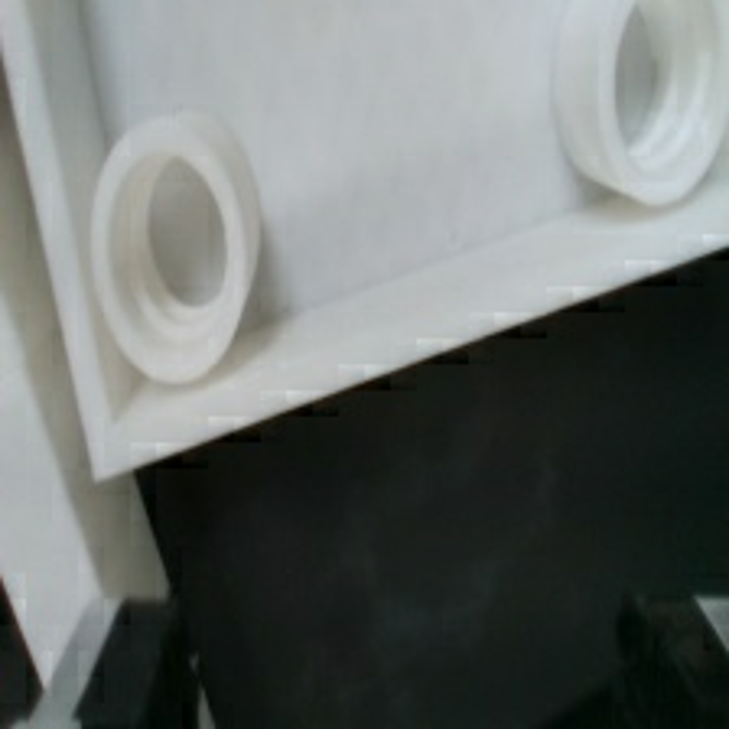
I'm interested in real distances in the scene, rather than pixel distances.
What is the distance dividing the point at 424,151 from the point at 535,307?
0.038 metres

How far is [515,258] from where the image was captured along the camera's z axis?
0.131 metres

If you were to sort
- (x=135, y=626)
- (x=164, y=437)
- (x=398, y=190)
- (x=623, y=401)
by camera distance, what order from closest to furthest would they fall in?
(x=135, y=626) < (x=164, y=437) < (x=398, y=190) < (x=623, y=401)

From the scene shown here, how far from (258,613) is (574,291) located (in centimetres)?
10.6

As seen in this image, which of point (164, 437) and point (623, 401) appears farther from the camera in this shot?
point (623, 401)

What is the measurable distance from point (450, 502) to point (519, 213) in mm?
54

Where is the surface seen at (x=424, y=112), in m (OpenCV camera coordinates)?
(0.014, -0.037, 0.135)

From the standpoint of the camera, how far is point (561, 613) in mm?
171

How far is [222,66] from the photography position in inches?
5.07

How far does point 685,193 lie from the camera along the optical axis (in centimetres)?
12.0

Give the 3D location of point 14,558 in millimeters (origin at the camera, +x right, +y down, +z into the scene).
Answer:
(-84, 26, 121)

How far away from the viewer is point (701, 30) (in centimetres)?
11.9

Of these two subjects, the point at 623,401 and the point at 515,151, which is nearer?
the point at 515,151

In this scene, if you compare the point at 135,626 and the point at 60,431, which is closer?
the point at 135,626

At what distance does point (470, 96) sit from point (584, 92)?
2.8 centimetres

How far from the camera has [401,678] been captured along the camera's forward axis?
17.0 centimetres

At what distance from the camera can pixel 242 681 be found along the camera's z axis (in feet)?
0.537

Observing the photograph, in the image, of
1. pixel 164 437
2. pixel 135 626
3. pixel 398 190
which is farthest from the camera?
pixel 398 190

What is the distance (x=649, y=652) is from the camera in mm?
76

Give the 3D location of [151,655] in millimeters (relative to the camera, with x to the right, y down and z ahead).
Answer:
(-30, 23, 71)

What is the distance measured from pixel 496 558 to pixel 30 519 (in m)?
0.129

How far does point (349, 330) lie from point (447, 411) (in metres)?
0.044

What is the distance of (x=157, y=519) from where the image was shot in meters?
0.151
